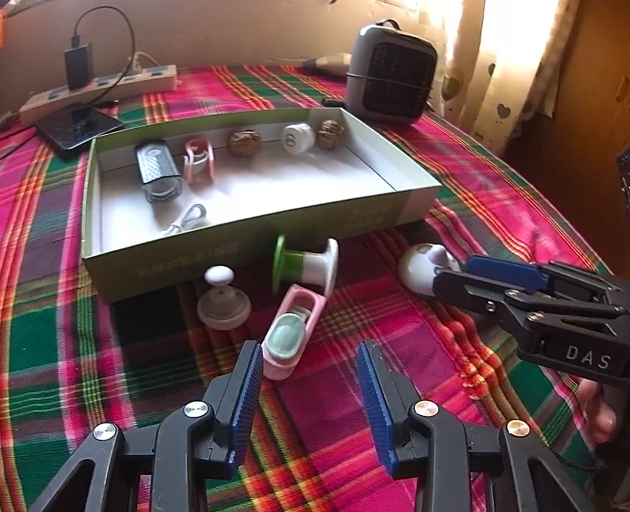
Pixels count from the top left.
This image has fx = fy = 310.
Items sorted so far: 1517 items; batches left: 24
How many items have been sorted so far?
So far, 1517 items have been sorted.
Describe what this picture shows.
Dark gripper jaws reach over a plaid-covered table with small plastic items in front of an open box, while another gripper comes in from the right.
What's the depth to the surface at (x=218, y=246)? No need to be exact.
Approximately 154 millimetres.
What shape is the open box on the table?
It is a shallow rectangle with low sides.
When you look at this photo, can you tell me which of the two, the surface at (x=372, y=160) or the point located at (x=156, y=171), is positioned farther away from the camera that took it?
The surface at (x=372, y=160).
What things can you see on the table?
Open box, walnuts, small plastic items, phone, power strip, dark boxy device
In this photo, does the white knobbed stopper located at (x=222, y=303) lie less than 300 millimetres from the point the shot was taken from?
Yes.
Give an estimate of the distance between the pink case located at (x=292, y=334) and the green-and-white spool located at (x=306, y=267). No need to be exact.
Approximately 40 millimetres.
